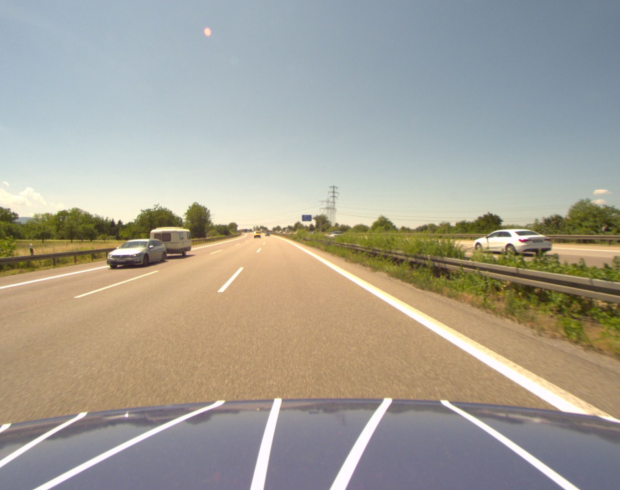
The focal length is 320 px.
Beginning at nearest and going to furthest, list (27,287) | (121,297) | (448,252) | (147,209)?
(121,297), (448,252), (27,287), (147,209)

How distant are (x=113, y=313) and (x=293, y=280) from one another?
5.53 metres

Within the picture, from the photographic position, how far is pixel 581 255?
49.8ft

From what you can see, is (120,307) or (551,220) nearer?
(120,307)

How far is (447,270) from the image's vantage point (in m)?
9.48

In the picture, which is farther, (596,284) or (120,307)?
(120,307)

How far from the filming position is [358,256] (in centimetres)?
1937

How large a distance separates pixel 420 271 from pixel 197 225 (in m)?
67.0

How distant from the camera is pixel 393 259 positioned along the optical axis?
44.3ft

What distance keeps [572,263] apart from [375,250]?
8.48 metres

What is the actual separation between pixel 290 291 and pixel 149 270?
9339mm

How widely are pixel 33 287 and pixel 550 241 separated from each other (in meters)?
21.7

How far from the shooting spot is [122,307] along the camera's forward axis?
7342 millimetres

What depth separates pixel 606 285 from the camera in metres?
5.19

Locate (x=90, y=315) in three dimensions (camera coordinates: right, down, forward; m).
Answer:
(-4.80, 1.53, 6.63)

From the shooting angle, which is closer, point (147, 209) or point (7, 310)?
point (7, 310)

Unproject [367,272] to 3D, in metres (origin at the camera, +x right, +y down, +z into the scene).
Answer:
(2.14, 1.05, 12.97)

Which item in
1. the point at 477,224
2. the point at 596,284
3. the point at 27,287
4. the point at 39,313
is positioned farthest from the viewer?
the point at 477,224

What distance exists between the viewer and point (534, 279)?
6448mm

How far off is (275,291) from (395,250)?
216 inches

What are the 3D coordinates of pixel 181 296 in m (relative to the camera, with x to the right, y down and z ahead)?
(-3.51, 1.39, 8.49)

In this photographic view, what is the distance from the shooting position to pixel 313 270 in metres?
13.6

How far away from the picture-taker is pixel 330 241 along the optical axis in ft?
87.2
